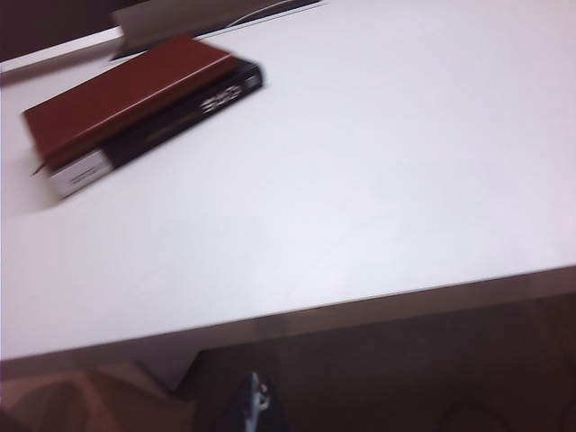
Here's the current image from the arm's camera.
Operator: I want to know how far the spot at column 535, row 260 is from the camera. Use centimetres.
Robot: Around 22.2 centimetres.
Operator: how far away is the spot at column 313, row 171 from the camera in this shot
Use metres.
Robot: 0.330 metres or so.
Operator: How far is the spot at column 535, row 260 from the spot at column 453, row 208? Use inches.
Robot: I get 2.3 inches.
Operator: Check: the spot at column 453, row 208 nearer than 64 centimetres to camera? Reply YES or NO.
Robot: YES
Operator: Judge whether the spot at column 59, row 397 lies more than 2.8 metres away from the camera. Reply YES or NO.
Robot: NO
